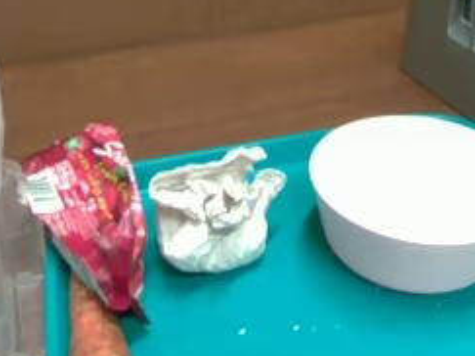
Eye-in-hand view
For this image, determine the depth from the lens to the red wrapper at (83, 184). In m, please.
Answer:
0.365 metres
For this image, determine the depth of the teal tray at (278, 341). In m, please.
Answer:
0.304 metres
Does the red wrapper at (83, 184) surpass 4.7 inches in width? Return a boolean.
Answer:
false
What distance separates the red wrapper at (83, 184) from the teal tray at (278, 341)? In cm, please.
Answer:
14.4 centimetres
